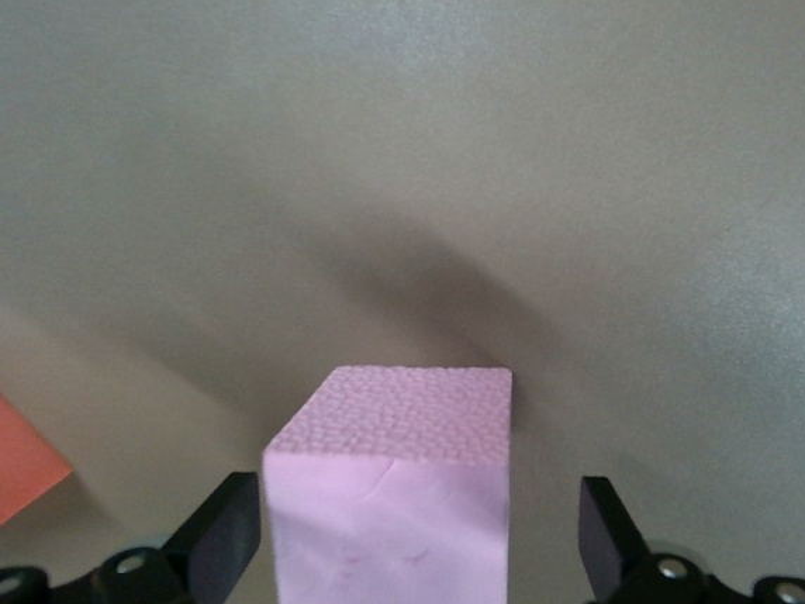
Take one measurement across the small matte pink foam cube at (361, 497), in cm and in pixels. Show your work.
Real size ≈ 5.8 cm
Edges: (268, 497), (508, 497)
Apparent size = 508 - 268 = 240 px
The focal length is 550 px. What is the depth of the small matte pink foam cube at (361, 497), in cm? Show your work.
Depth = focal length * real size / apparent size = 550 * 5.8 / 240 = 13.3 cm
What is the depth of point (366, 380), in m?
0.176
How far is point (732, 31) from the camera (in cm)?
14.8
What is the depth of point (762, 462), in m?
0.182
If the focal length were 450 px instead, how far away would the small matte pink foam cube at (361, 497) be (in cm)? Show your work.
Depth = focal length * real size / apparent size = 450 * 5.8 / 240 = 10.9 cm
